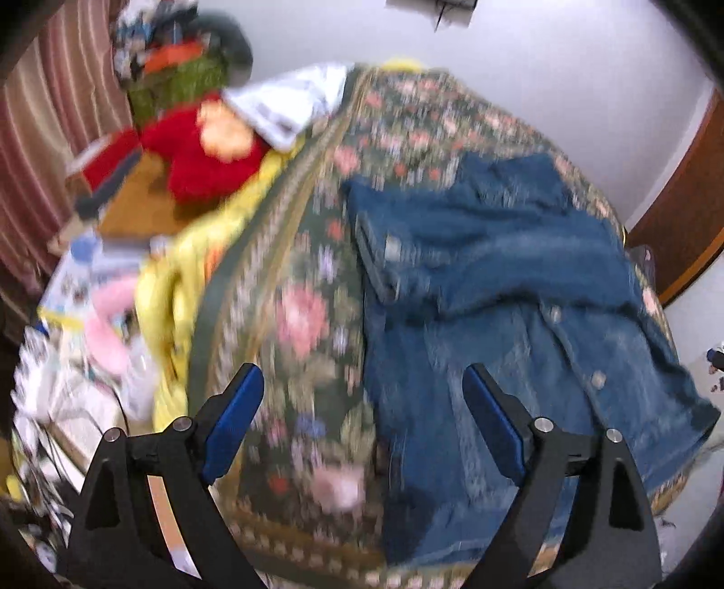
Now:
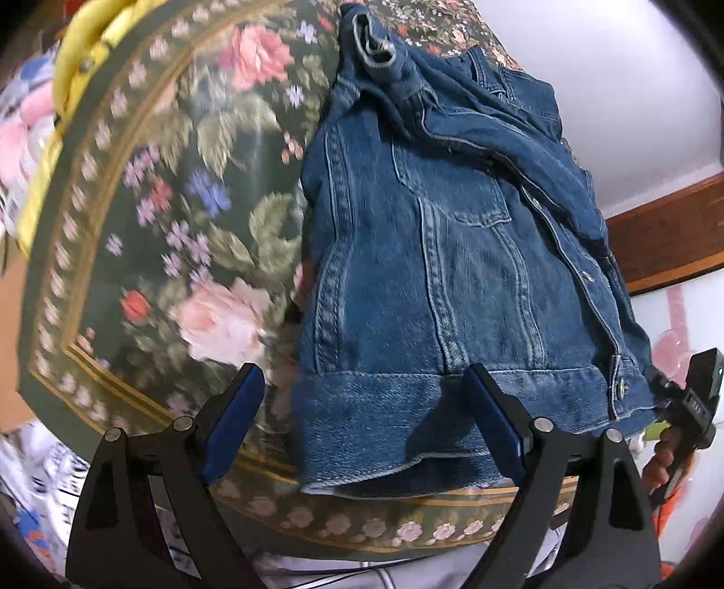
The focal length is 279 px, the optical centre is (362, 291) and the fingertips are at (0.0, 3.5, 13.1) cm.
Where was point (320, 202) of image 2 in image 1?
[381, 413]
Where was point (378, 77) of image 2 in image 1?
[393, 307]
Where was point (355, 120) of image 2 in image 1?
[391, 333]
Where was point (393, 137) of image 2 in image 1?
[425, 320]
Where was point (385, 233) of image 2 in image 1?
[428, 412]
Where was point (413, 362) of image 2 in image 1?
[451, 497]
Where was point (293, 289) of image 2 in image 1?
[377, 460]
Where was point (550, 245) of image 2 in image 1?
[564, 362]
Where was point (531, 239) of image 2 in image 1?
[545, 368]
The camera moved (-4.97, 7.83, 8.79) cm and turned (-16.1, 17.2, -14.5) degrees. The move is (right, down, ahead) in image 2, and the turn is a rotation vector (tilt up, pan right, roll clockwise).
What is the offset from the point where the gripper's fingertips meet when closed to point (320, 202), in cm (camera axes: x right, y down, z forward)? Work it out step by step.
In image 1: (381, 413)
Lens distortion: too large to triangulate
Depth ~ 14.7 cm
Right of the camera ~ -2.3 cm
Down from the camera ~ -4.9 cm
From the fingertips = (right, down, depth) - fingertips = (-2.3, -4.9, 14.7) - (0.0, 3.5, 13.1) = (-2.3, -8.4, 1.6) cm
Between the fingers? no
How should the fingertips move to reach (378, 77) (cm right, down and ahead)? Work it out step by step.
In image 1: (393, 307)
Lens distortion: too large to triangulate
Depth ~ 15.4 cm
Right of the camera ~ 1.2 cm
Down from the camera ~ -15.2 cm
From the fingertips = (right, down, depth) - fingertips = (1.2, -15.2, 15.4) - (0.0, 3.5, 13.1) = (1.2, -18.7, 2.3) cm
Between the fingers? no
